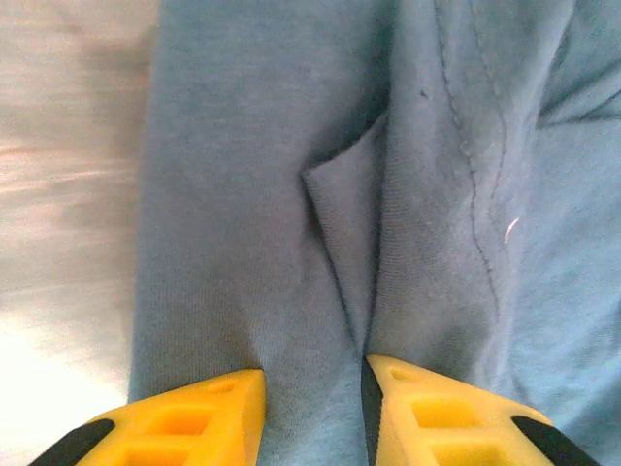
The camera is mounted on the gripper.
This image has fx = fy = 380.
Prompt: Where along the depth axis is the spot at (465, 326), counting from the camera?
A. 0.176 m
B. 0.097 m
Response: B

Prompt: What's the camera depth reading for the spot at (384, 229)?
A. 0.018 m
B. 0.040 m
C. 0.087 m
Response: C

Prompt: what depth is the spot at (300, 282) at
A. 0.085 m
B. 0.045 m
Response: A

